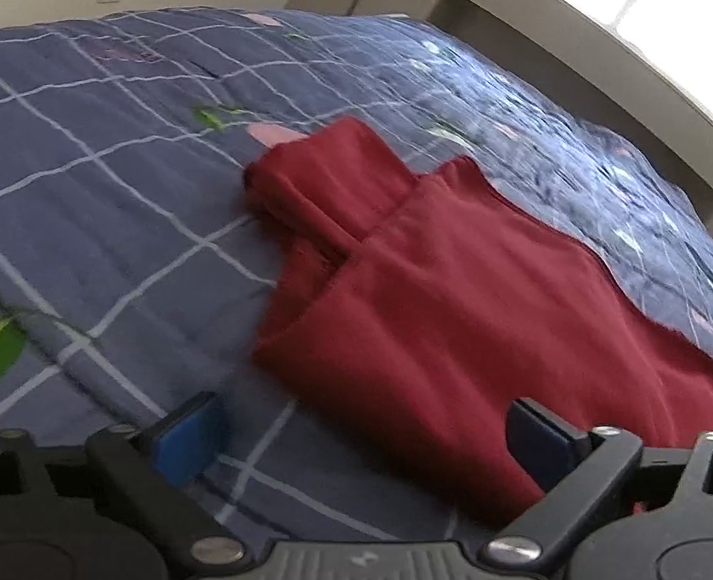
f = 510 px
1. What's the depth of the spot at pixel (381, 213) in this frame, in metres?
0.253 metres, roughly.
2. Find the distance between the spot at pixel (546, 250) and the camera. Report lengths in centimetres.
Somewhere near 32.2 centimetres.
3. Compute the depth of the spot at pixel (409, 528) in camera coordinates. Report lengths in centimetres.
It's roughly 14.5 centimetres from the lens.
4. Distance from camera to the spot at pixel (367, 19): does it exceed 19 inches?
Yes.
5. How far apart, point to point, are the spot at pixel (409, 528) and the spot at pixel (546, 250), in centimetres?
It's about 23.2 centimetres.
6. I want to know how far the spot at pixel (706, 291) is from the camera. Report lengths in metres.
0.615 metres, roughly.
